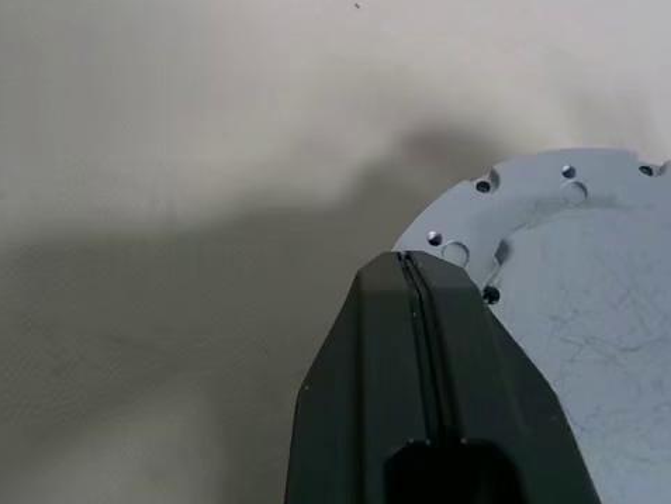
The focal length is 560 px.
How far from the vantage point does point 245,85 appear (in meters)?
0.130

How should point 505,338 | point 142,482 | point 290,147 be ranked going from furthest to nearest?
point 290,147
point 142,482
point 505,338

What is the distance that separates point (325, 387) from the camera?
65 mm

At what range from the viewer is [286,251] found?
12.4 centimetres

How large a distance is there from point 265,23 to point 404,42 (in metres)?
0.046

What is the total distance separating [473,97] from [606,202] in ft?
0.247

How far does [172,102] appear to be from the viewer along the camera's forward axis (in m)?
0.120

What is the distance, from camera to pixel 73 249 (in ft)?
0.334

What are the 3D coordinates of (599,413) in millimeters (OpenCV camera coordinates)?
(43, 26, 88)

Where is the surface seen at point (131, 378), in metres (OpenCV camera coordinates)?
(-0.036, 0.022, 0.101)

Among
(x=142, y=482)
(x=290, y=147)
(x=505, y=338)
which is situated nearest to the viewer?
(x=505, y=338)

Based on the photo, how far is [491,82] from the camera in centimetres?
17.9

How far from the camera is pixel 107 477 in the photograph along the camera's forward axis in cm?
9.3

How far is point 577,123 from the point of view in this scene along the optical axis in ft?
0.658

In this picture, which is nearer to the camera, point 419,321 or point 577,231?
point 419,321

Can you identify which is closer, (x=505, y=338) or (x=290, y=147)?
(x=505, y=338)

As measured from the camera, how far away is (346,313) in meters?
0.075

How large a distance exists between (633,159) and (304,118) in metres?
0.076

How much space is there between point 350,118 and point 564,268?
7.0 cm

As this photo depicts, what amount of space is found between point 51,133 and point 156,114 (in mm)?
21

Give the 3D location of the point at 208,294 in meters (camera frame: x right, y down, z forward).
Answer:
(-0.025, 0.009, 0.113)

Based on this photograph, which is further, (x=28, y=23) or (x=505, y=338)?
(x=28, y=23)

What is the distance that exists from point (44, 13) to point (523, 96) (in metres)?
0.146
